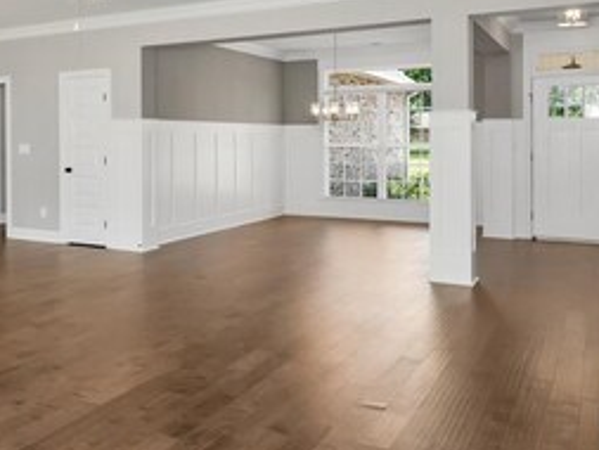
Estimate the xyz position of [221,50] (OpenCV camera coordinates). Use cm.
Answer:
(-107, -239, 984)

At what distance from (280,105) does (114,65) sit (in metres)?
4.29

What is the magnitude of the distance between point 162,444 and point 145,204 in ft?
17.1

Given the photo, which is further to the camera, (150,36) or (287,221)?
(287,221)

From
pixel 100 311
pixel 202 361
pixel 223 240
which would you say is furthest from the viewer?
pixel 223 240

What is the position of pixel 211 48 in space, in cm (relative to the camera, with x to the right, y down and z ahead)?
(-117, -237, 962)

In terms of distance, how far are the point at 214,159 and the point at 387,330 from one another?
201 inches

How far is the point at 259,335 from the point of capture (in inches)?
192

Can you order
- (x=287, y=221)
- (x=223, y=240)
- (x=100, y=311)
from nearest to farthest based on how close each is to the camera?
(x=100, y=311) → (x=223, y=240) → (x=287, y=221)

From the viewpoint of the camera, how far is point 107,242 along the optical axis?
27.1 feet

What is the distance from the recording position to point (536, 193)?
9756 millimetres

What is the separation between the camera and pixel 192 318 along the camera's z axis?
17.1 feet

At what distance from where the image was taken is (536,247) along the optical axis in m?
9.14

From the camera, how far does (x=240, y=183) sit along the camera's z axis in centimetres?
1050

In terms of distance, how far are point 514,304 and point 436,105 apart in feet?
5.64

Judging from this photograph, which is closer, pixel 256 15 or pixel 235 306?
pixel 235 306

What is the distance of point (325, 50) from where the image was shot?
11.3 m

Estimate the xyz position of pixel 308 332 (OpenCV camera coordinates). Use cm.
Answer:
(2, 68, 497)

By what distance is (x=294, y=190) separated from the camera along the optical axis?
39.4 ft

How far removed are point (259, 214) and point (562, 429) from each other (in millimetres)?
7728

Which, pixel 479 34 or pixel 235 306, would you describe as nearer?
pixel 235 306

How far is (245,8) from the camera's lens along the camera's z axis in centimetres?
710

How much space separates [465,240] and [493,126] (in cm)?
360
